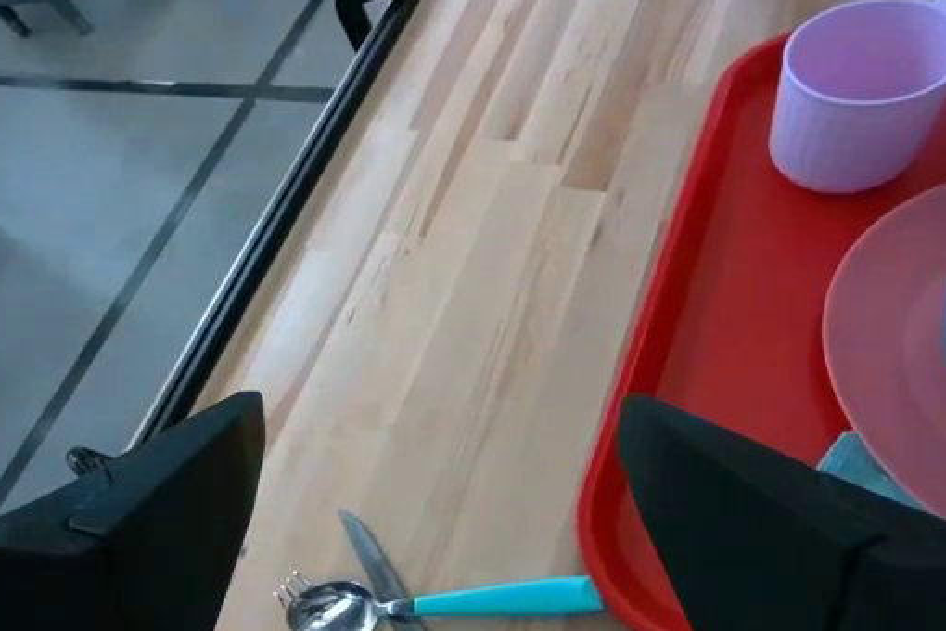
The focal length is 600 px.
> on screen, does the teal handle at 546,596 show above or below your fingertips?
below
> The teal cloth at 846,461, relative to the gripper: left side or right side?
right
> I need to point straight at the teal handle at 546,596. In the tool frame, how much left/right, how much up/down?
right: 7.6 centimeters; down: 21.3 centimeters
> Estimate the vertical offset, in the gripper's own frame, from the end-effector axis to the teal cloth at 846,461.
down: 12.7 centimeters
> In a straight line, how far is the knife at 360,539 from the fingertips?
32.9 centimeters
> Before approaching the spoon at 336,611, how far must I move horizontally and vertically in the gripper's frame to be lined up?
left: 4.9 centimeters; down: 25.1 centimeters
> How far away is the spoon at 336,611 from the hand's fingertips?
32.5 centimeters
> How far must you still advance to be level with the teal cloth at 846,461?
18.2 centimeters
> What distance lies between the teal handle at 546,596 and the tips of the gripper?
28.5 centimeters
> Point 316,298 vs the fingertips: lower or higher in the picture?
higher
